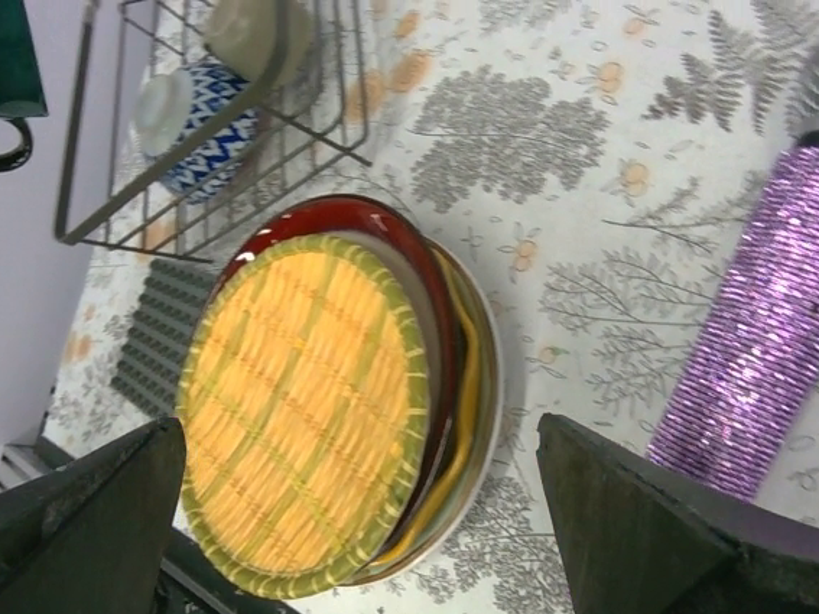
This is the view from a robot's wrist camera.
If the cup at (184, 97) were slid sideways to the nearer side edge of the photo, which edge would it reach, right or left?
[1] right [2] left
2

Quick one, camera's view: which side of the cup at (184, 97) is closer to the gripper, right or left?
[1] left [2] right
2

